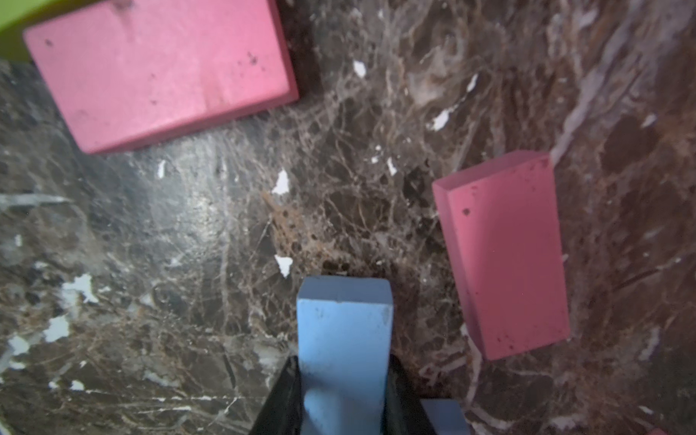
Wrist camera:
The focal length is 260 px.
(1) Tell me the distance from the camera to the spot at pixel x=310, y=319.
Solution: Approximately 3.1 inches.
(2) Let me check the distance from the spot at pixel x=248, y=198 to the spot at pixel x=220, y=94.
Solution: About 1.2 inches.
(3) Give me the range from the camera to the spot at pixel x=439, y=176.
Solution: About 3.4 inches.
(4) Now find how far the spot at pixel x=75, y=71 is from the spot at pixel x=439, y=176.
Solution: Somewhere around 4.1 inches.
(5) Tell me how far into the scene the spot at pixel x=248, y=198 sits, measured from the camera.
Solution: The spot at pixel x=248, y=198 sits about 3.4 inches away.
(6) What is the distance between the camera and the spot at pixel x=75, y=71?
Solution: Roughly 2.4 inches.
(7) What's the distance to the spot at pixel x=73, y=348 from the camera position?
Solution: 4.0 inches.
